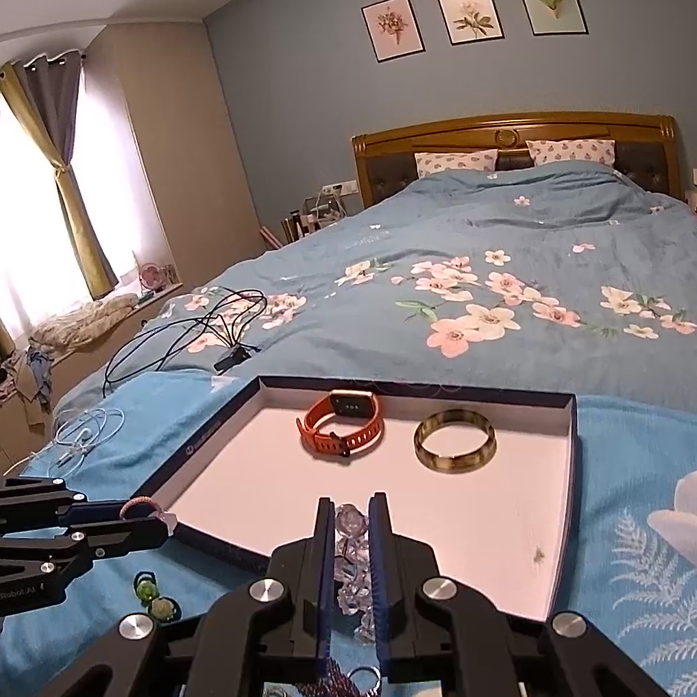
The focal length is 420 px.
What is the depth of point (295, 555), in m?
0.095
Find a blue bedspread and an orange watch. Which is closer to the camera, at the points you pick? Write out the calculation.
Blue bedspread: at (565, 277), depth ≈ 77.9 cm
Orange watch: at (347, 404), depth ≈ 36.6 cm
Compare the depths: 36.6 < 77.9
Answer: orange watch
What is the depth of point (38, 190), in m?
1.765
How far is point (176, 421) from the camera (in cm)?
42.9
